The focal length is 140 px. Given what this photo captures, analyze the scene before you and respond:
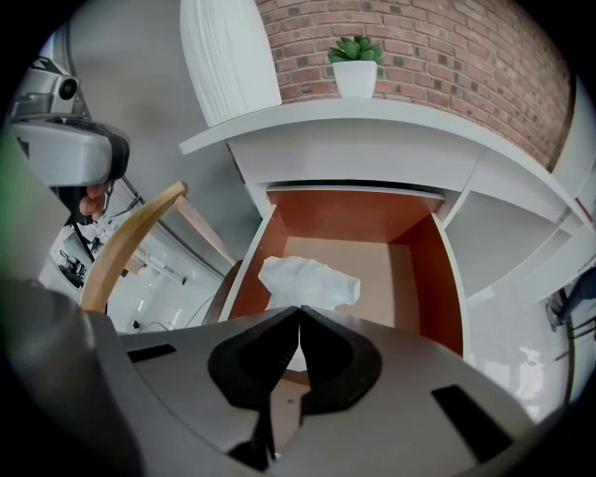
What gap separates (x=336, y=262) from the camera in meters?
0.274

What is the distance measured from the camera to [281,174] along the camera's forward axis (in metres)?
0.175

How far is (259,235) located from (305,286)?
0.125 m

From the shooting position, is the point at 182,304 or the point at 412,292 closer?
the point at 412,292

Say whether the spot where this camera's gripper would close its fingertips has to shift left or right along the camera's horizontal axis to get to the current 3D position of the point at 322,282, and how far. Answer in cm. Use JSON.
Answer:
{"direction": "right", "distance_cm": 2.8}

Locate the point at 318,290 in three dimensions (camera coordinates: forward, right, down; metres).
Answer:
(0.119, 0.016, 0.046)

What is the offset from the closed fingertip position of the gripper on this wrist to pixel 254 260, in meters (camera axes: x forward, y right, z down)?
(0.091, -0.058, -0.021)

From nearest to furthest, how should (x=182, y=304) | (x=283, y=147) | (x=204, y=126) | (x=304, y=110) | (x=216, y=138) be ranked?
1. (x=304, y=110)
2. (x=216, y=138)
3. (x=283, y=147)
4. (x=204, y=126)
5. (x=182, y=304)

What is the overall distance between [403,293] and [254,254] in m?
0.268

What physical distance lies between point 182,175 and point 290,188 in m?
0.494

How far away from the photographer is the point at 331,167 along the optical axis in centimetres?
15.3

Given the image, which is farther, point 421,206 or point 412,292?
point 412,292

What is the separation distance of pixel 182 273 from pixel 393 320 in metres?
1.111

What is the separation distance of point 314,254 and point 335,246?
0.050 metres

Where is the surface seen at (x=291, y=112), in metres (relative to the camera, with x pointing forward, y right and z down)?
(0.072, -0.006, -0.081)

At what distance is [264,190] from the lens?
0.225 metres

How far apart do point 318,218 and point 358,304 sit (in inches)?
6.71

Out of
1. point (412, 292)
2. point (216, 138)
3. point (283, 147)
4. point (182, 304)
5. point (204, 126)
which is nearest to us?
point (216, 138)

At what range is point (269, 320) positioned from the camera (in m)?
0.079

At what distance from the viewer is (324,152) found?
14.0 centimetres

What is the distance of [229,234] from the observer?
28.37 inches

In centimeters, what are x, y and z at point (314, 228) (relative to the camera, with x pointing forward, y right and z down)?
(28.7, 3.0, -1.9)

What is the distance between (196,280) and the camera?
0.855 metres

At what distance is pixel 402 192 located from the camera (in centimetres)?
17.7

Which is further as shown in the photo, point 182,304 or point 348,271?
point 182,304

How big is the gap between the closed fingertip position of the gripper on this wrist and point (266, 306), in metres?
0.158

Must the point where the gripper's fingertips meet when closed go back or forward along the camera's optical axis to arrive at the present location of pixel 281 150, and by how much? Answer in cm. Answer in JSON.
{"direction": "forward", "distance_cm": 4.1}
